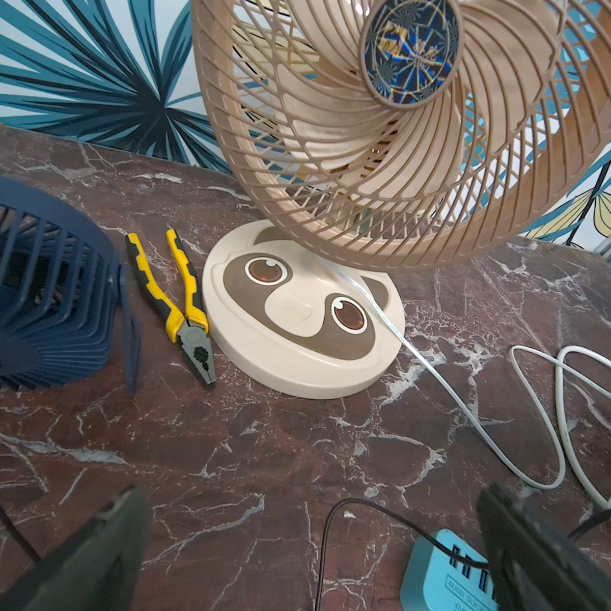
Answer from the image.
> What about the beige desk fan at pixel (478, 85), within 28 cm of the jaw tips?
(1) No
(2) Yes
(2) Yes
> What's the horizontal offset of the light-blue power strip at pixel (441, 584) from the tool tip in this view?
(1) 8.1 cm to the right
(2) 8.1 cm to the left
(1) 8.1 cm to the right
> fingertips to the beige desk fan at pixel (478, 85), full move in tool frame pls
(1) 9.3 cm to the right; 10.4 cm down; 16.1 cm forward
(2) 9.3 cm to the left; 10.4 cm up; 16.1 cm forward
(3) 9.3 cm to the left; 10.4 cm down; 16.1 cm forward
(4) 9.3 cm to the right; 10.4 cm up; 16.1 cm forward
(4) 9.3 cm to the right; 10.4 cm up; 16.1 cm forward
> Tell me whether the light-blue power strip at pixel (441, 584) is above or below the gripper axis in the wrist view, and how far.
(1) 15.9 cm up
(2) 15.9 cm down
(2) 15.9 cm down
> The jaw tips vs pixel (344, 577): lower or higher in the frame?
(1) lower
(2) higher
(2) higher
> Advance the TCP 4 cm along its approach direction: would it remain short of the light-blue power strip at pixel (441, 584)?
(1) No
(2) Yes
(2) Yes
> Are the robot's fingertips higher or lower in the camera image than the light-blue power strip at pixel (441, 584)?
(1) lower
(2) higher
(2) higher
